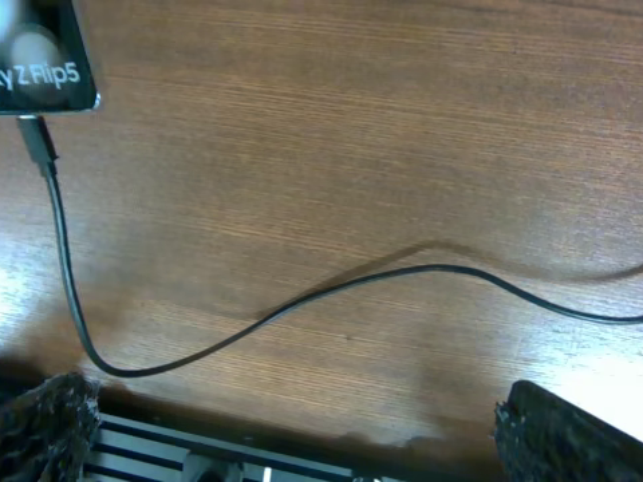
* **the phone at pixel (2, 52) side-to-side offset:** Left 10.5 cm.
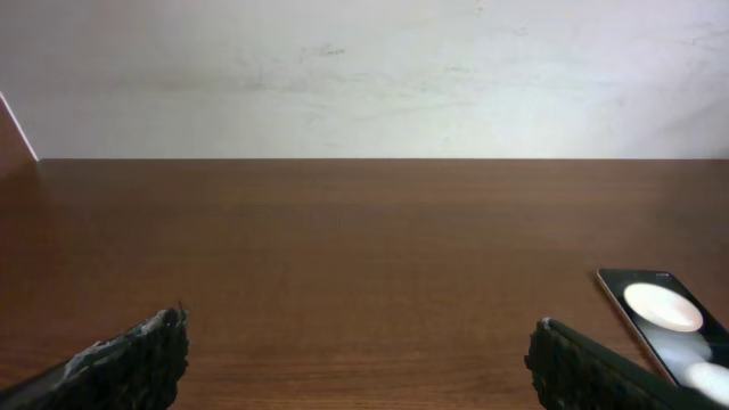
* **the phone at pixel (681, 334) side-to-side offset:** Right 26.2 cm.
